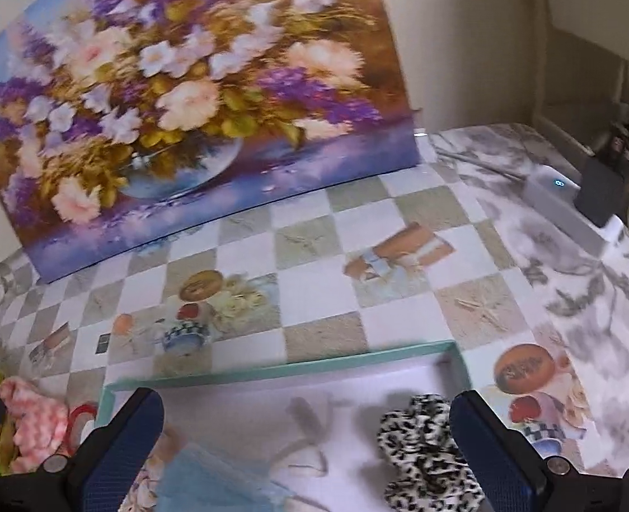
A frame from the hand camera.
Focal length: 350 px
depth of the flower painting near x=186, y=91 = 34 cm
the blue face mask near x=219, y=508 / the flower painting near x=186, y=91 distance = 39 cm
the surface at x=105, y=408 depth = 24 cm
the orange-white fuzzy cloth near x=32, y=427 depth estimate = 22 cm
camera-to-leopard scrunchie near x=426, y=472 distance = 16 cm
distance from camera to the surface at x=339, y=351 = 26 cm
